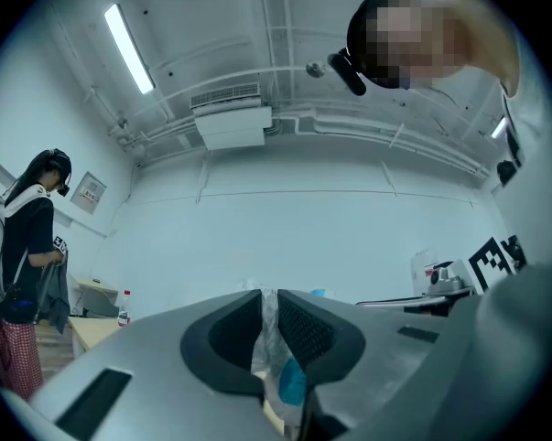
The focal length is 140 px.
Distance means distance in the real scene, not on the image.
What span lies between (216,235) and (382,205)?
6.678 feet

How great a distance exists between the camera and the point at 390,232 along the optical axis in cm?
136.2

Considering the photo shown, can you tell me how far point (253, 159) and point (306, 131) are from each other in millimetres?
857

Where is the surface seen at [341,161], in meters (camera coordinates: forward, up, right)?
(1.881, 0.878, 0.985)

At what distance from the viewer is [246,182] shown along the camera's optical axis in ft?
5.789

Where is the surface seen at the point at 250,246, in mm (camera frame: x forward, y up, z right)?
(1374, -266, -259)

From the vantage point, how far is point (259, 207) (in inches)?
62.18

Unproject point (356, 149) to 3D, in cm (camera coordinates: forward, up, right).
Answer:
(201.3, 118.7, 135.7)

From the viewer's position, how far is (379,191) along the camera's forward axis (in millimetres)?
1620

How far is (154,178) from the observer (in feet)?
6.517

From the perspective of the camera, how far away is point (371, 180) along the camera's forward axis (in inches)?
67.13

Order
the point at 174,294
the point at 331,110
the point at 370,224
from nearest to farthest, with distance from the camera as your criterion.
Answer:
the point at 174,294 < the point at 370,224 < the point at 331,110

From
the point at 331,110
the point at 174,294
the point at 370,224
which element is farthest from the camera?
the point at 331,110

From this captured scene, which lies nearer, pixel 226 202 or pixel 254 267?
pixel 254 267

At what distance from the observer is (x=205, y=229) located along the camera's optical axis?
148.4 centimetres

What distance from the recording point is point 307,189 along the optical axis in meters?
1.661

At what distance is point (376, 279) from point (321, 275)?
58.4 cm

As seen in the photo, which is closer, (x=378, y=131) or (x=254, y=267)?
(x=254, y=267)

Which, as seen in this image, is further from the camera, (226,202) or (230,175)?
(230,175)

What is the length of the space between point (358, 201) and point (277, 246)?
1.120 metres

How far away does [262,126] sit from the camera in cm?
158.3

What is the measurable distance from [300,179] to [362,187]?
2.760 ft

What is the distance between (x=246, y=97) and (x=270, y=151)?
872 millimetres
